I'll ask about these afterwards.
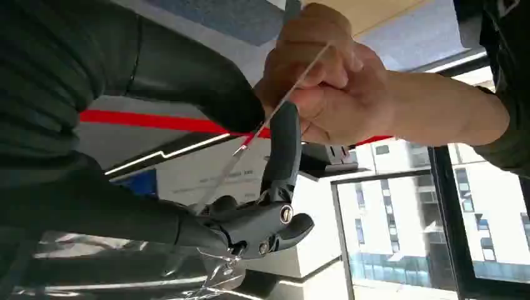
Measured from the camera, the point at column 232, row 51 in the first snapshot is 1.98 m away.
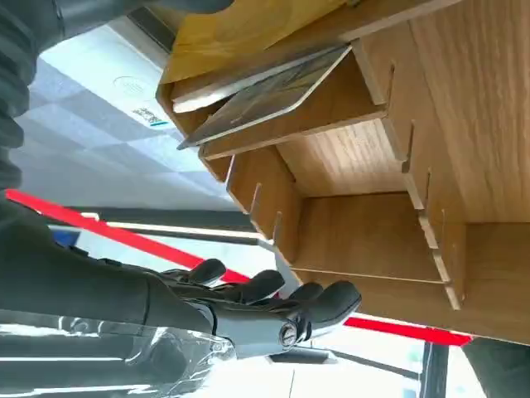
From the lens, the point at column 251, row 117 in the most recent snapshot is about 0.10 m away.
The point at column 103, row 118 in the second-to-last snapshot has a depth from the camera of 0.70 m.
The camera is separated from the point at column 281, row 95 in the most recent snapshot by 0.10 m.
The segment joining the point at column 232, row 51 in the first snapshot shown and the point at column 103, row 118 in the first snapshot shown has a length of 1.45 m.
